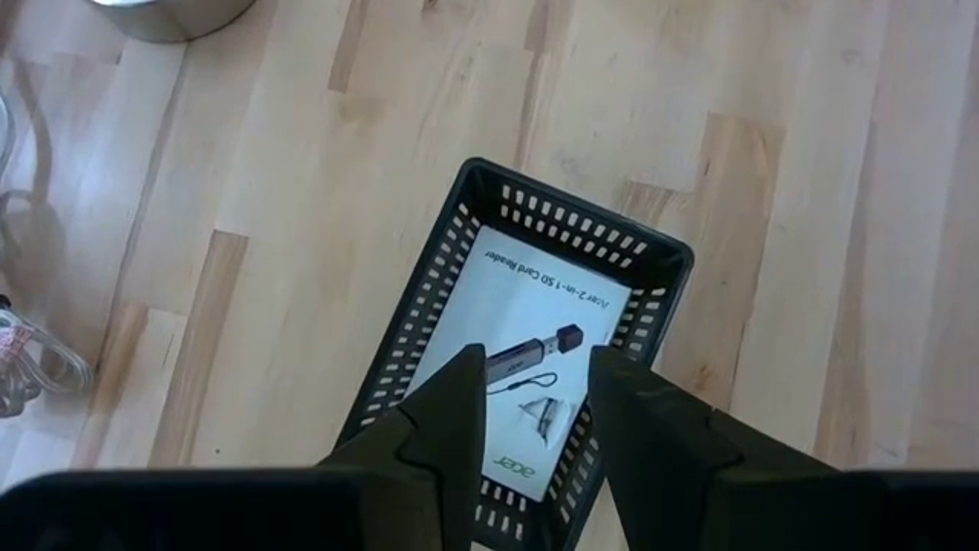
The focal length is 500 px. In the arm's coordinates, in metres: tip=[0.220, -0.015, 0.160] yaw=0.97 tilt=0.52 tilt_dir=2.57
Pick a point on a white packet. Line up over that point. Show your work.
White packet: pixel (533, 372)
Where the gripper would land: (521, 365)
Offset right in the picture ≈ 0.006 m
Offset up in the picture ≈ -0.003 m
Picture right, in the arm's axes = (cos(yaw), sin(yaw)) = (cos(0.97), sin(0.97)) = (0.565, 0.825)
Picture up, in the arm's axes = (-sin(yaw), cos(yaw)) = (-0.825, 0.565)
Move = offset right × picture right + offset up × picture up = 0.006 × (0.565, 0.825) + (-0.003) × (-0.825, 0.565) = (0.006, 0.003) m
New position = tip + move = (0.220, -0.015) + (0.006, 0.003) = (0.226, -0.012) m
Distance to move = √(0.006² + 0.003²) = 0.007 m
Lined up before the move (within 0.02 m)? 0.007 < 0.02, so yes
